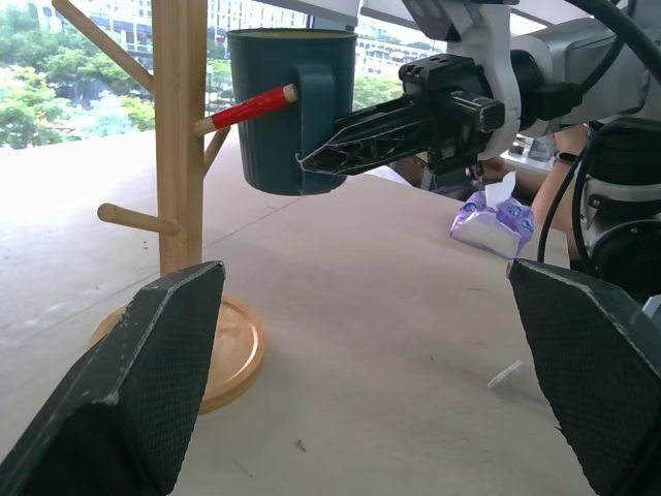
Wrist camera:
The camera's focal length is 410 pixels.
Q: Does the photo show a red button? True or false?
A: False
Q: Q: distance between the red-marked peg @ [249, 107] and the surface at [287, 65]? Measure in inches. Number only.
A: 1.2
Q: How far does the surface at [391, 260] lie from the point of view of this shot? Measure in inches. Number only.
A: 19.4
